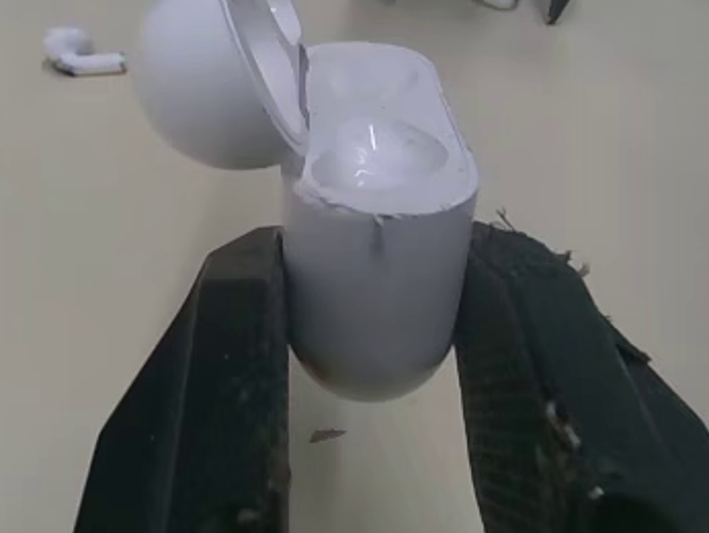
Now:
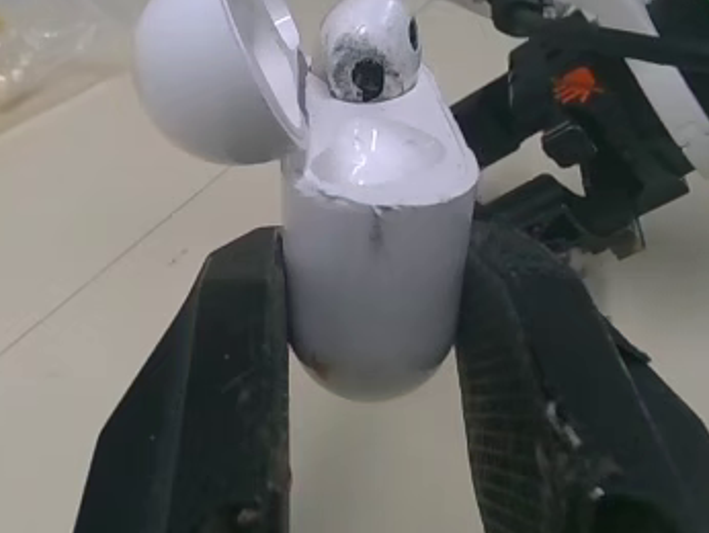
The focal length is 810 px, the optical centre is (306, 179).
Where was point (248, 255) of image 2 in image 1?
on the gripper
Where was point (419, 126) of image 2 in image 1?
moved
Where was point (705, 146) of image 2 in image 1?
moved
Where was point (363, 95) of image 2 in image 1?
moved
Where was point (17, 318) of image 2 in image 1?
out of view
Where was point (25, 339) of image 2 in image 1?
out of view
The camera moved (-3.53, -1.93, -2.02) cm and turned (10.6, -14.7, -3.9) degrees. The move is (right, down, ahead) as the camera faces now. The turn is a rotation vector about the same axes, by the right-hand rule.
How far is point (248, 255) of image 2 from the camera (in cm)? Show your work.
In image 1: it moves with the camera, so can't triangulate
Depth by eye ≈ 8.8 cm
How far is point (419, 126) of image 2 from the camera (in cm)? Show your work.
In image 1: it moved, so can't triangulate
Depth by eye ≈ 8.5 cm
